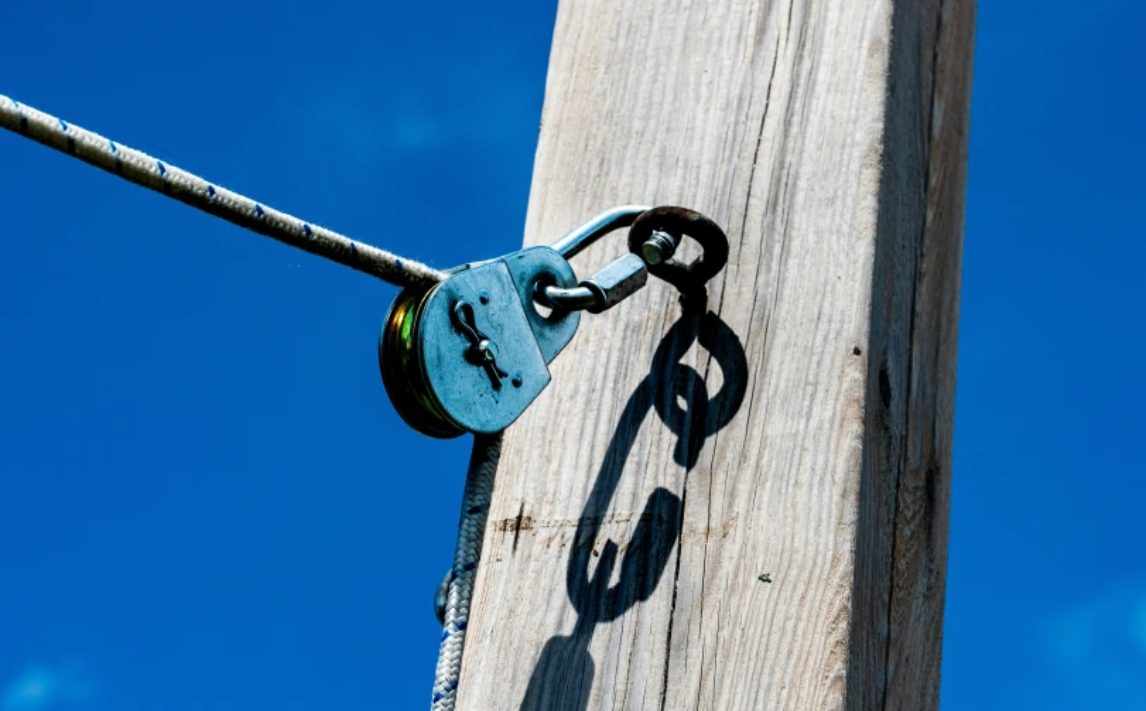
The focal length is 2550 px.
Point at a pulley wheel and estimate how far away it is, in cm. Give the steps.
Position in the image: (411, 368)
Edges: (399, 293), (427, 436)
Size in pixels = sqrt((427 - 399)**2 + (436 - 293)**2) = 146 px
Actual size ~ 5.2 cm
Depth = focal length * actual size / size in pixels = 2550 * 5.2 / 146 = 90.8 cm
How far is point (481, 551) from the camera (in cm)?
95.4
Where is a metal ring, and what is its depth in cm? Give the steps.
Position in the image: (678, 229)
Edges: (638, 218), (721, 269)
Size in pixels = sqrt((721 - 638)**2 + (269 - 218)**2) = 97 px
Actual size ~ 3.7 cm
Depth = focal length * actual size / size in pixels = 2550 * 3.7 / 97 = 97.3 cm
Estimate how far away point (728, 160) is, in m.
0.990
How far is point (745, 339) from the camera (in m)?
0.947
